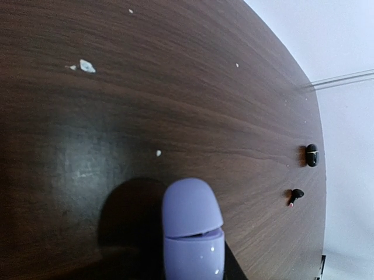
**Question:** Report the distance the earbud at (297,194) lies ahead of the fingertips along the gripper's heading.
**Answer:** 13.4 cm.

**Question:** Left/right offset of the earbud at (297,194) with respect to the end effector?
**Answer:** Close to 14.6 cm to the right.

